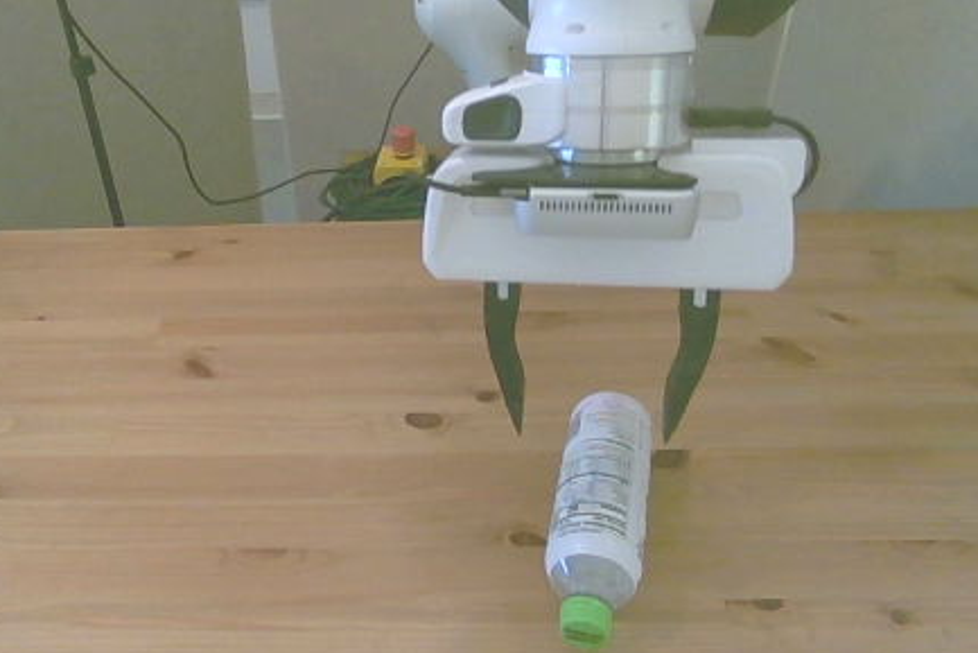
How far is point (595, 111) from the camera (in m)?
0.436
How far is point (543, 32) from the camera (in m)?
0.447
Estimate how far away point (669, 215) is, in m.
0.471
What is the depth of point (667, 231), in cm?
47.1
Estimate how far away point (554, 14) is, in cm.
43.9
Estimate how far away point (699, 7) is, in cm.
50.3
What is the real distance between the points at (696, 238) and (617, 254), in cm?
4.1
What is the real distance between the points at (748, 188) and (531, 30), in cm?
13.8
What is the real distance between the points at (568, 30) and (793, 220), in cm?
15.3
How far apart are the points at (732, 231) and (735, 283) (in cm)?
2.9
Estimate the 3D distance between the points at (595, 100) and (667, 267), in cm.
10.4
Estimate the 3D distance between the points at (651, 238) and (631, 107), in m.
0.078
